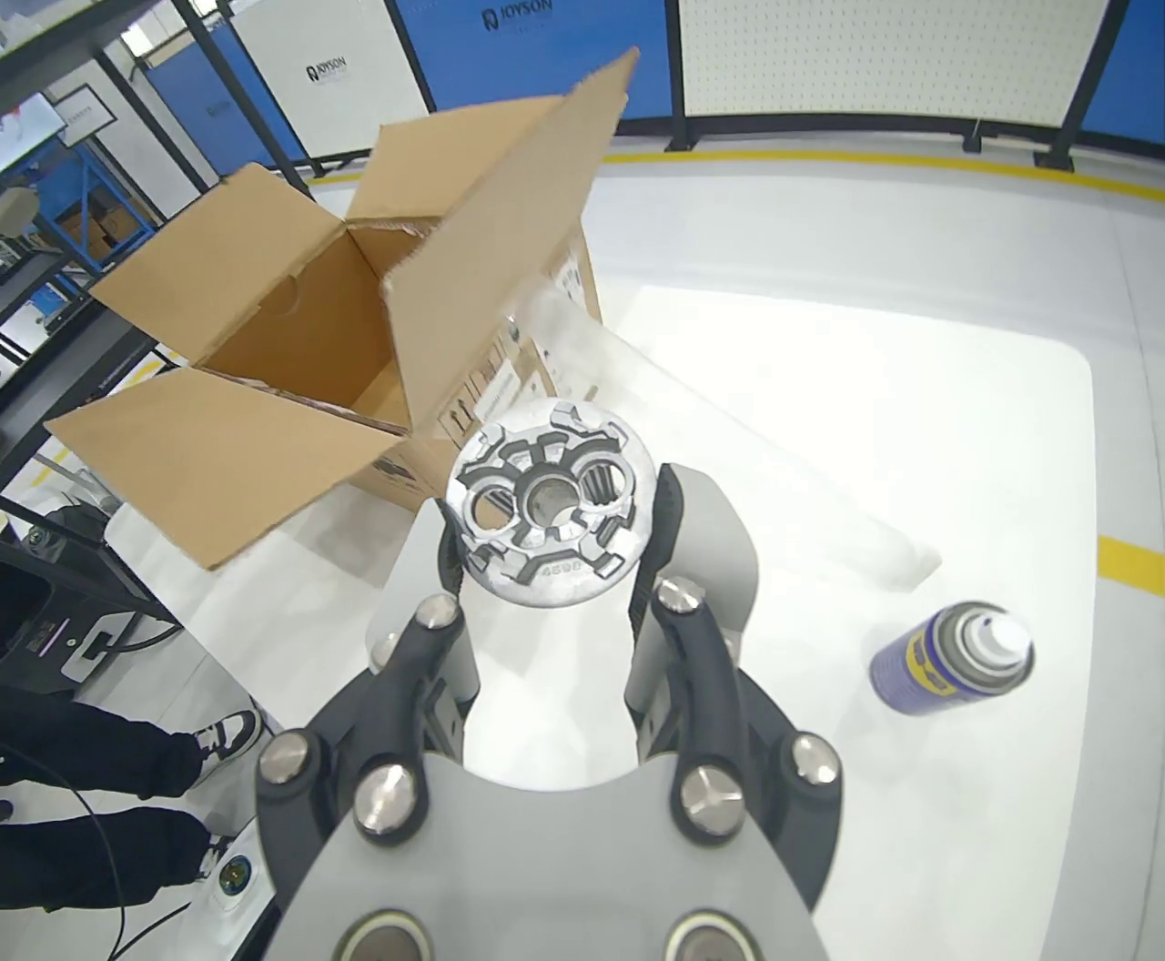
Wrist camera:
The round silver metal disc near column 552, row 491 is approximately 1.9 inches in width.
